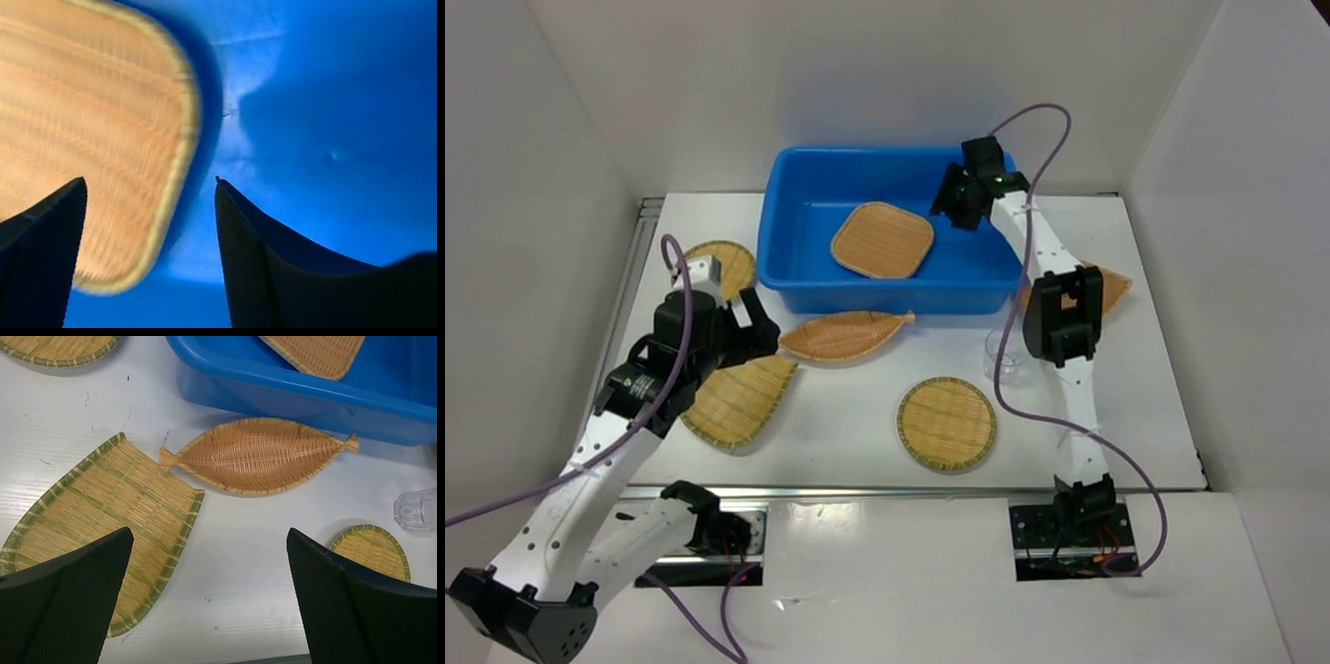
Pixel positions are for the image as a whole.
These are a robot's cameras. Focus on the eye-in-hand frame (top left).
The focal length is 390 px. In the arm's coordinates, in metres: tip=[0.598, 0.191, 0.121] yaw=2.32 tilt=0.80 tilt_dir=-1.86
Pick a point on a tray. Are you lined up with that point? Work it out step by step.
Tray: pixel (68, 121)
Spot straight below the gripper: (228, 142)
Error right in the picture ≈ -0.098 m
Error up in the picture ≈ 0.009 m
Picture right, in the arm's axes = (cos(yaw), sin(yaw)) = (cos(2.32), sin(2.32)) = (-0.681, 0.732)
Picture up, in the arm's axes = (-sin(yaw), cos(yaw)) = (-0.732, -0.681)
Move = error right × picture right + error up × picture up = -0.098 × (-0.681, 0.732) + 0.009 × (-0.732, -0.681) = (0.060, -0.078) m
Target = tip + move = (0.598, 0.191) + (0.060, -0.078) = (0.658, 0.113) m
Length of the move = √(0.060² + (-0.078)²) = 0.098 m
Lined up (within 0.02 m)? 0.098 ≥ 0.02, so no
